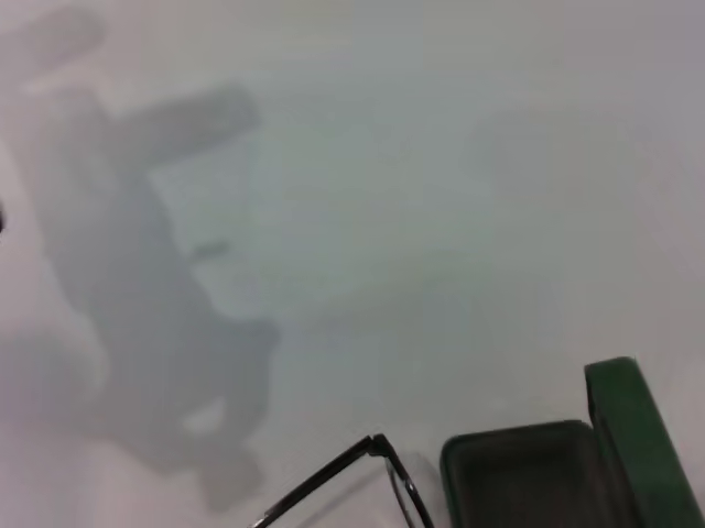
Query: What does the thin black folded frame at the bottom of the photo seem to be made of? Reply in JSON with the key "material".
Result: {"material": "metal"}
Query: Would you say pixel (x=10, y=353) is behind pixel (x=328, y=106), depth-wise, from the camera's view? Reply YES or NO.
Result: NO
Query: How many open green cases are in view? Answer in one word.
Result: One
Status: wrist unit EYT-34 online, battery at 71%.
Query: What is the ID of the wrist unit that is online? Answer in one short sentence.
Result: The wrist unit that is online is EYT-34.
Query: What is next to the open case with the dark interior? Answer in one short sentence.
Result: A pair of glasses is next to the case, on its left.
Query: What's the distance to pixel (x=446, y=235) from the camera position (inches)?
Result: Around 13.4 inches.
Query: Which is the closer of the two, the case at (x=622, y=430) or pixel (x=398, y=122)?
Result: Should be the case at (x=622, y=430).
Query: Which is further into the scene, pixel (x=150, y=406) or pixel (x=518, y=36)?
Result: Pixel (x=518, y=36), I'd say.
